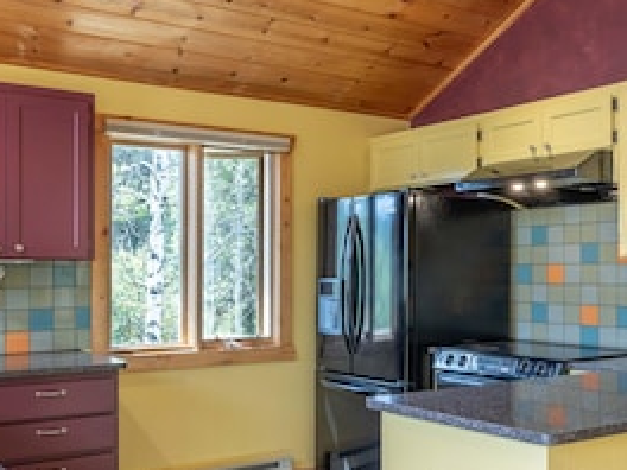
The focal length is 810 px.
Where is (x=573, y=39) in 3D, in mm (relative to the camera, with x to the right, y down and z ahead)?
(1312, -981, 4043)

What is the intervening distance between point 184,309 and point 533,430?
283cm

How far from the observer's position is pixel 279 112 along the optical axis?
4.61 metres

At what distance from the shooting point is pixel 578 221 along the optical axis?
13.2 ft

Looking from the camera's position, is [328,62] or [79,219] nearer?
[79,219]

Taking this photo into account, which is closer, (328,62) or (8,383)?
(8,383)

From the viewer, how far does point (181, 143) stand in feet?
14.3

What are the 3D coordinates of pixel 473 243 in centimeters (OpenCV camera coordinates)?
(86, 5, 424)

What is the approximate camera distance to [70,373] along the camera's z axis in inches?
132

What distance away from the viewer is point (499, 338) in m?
4.31

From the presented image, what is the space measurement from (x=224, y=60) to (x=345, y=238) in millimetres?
1122

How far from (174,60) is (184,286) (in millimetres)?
1183

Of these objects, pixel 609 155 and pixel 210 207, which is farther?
pixel 210 207

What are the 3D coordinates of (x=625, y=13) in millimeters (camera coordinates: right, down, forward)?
(1481, -1047, 3798)

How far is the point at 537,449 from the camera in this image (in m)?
1.86

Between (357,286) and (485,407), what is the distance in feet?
7.08

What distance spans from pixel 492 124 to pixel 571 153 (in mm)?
546

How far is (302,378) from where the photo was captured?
4646 millimetres

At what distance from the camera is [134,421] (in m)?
4.12

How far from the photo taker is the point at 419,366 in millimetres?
3979

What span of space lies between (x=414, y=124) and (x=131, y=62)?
6.09 feet
